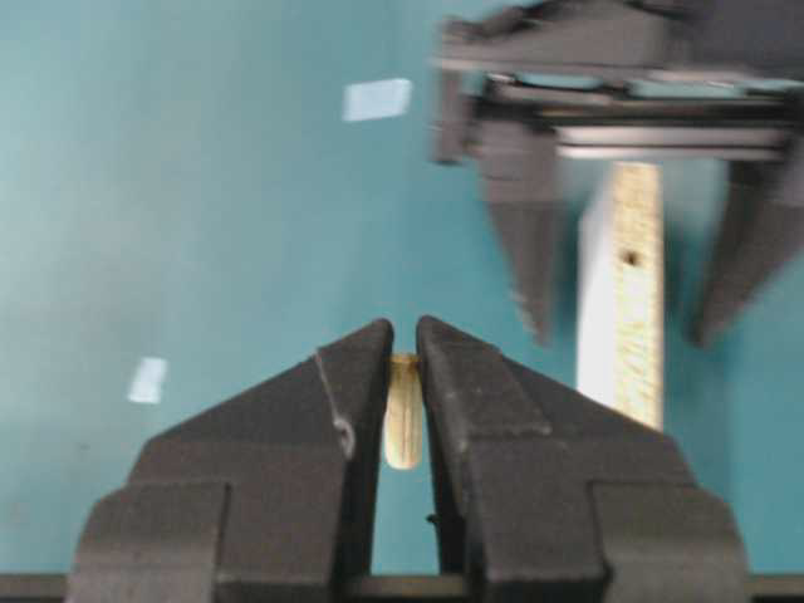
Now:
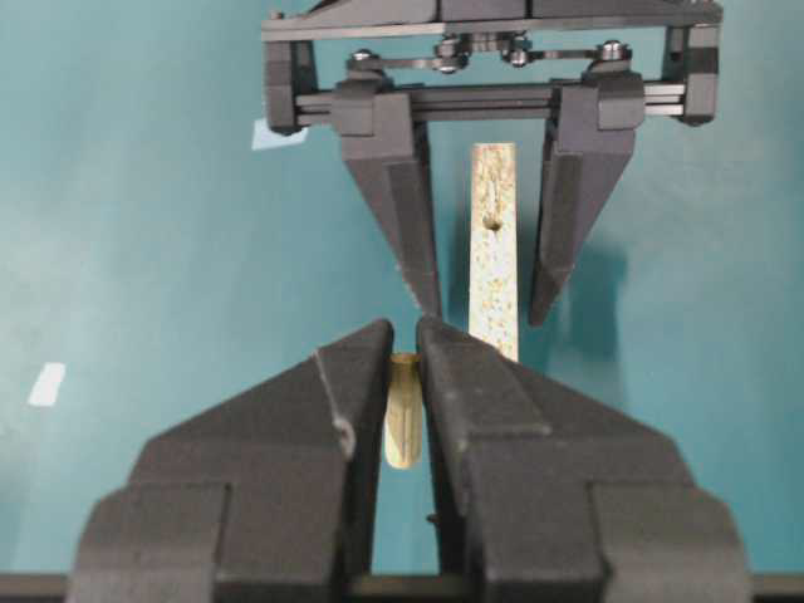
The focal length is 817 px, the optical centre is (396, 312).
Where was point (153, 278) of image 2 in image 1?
[248, 267]
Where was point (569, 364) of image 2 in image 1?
[680, 387]
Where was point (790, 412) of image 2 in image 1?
out of view
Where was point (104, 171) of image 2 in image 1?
[183, 137]
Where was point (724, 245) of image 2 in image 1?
out of view
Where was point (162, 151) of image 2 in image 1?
[245, 117]
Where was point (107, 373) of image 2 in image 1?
[208, 371]
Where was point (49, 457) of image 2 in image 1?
hidden
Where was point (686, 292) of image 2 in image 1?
[797, 315]
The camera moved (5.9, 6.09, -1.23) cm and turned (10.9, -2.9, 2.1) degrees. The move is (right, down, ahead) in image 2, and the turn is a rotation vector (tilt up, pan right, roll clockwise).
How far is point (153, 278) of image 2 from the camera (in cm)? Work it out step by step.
Match in image 1: (248, 267)
Lens distortion: small
Corrected for the turn = (248, 267) rotated by (-10.9, 2.9, -2.1) degrees = (291, 428)
Parallax in y = 428 - 278 = 150 px
Pixels from centre = 428 - 312 = 116 px
Depth = (focal length · move down - pixels from centre · move ahead) / parallax = (817 · 6.09 - 116 · (-1.23)) / 150 = (4975.53 - (-142.68)) / 150 = 5118.21 / 150 = 34.1 cm
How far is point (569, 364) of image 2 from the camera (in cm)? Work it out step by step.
Match in image 1: (680, 387)
Lens distortion: small
Corrected for the turn = (680, 387) rotated by (-10.9, 2.9, -2.1) degrees = (744, 540)
Parallax in y = 540 - 364 = 176 px
Pixels from centre = 540 - 312 = 228 px
Depth = (focal length · move down - pixels from centre · move ahead) / parallax = (817 · 6.09 - 228 · (-1.23)) / 176 = (4975.53 - (-280.44)) / 176 = 5255.97 / 176 = 29.9 cm
